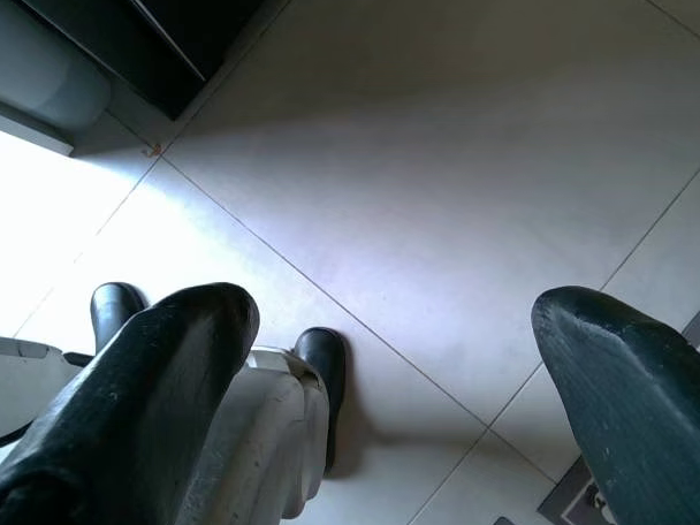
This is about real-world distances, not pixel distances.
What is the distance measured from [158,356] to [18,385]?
0.371 metres

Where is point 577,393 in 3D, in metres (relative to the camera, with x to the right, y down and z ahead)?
(0.041, 0.024, 0.084)

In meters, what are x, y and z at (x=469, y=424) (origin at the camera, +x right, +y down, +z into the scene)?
(0.156, 0.212, 0.611)

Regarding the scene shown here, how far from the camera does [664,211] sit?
1.984 ft

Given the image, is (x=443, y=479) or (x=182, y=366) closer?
(x=182, y=366)

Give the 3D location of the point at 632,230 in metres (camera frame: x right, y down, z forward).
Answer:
(0.369, -0.041, 0.604)

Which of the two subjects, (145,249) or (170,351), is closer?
(170,351)

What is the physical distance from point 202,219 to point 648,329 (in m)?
0.617

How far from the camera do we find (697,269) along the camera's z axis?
59.9cm

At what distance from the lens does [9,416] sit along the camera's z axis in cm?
33.4

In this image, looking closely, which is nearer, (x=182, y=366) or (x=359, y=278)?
(x=182, y=366)

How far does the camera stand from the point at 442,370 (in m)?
0.613

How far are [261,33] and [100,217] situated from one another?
33.4 centimetres

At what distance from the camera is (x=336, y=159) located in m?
0.623

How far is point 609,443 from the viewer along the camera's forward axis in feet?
0.243

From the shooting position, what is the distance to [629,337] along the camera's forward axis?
0.071 metres

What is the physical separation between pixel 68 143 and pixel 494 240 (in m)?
0.595

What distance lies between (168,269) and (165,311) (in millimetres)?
602

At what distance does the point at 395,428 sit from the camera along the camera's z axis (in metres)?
0.616

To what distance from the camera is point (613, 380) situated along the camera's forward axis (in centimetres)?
7.2

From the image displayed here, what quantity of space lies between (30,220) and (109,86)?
21.7cm
